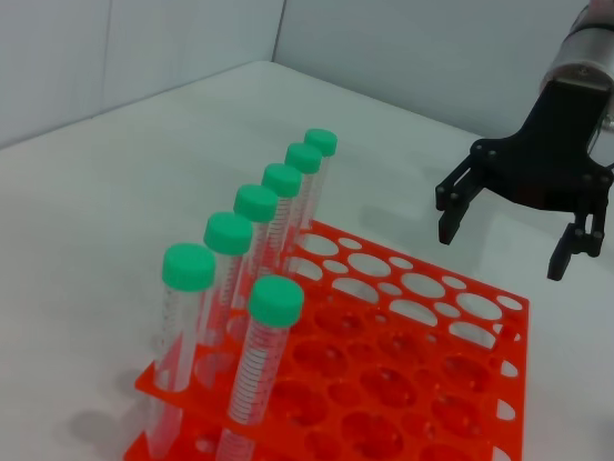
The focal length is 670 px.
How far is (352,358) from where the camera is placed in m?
0.34

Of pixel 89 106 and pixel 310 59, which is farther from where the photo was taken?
pixel 310 59

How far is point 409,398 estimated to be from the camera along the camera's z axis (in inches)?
12.85

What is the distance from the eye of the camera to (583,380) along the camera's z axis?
1.526 feet

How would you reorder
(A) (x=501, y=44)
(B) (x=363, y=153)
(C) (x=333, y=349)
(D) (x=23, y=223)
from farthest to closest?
(A) (x=501, y=44), (B) (x=363, y=153), (D) (x=23, y=223), (C) (x=333, y=349)

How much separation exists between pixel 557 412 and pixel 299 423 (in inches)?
7.99

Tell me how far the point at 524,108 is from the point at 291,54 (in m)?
0.32

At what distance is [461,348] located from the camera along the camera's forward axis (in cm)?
37.3

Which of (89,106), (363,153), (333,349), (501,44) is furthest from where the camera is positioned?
(501,44)

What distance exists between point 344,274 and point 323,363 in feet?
0.27

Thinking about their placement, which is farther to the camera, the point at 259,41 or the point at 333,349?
the point at 259,41

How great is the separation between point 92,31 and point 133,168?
126 mm

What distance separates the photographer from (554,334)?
507mm

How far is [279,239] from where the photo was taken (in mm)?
377

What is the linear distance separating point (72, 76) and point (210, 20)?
0.743 feet

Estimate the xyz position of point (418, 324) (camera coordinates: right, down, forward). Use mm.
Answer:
(63, 54, 386)

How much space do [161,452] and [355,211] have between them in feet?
1.12

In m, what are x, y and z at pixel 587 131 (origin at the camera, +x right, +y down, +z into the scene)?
(0.190, -0.067, 0.466)

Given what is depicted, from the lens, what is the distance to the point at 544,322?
0.52 metres

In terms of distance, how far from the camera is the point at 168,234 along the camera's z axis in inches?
19.34

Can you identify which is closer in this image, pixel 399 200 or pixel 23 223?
pixel 23 223

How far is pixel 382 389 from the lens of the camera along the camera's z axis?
0.33m

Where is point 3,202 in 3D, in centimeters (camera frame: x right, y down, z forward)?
(-21.1, -1.9, 47.3)
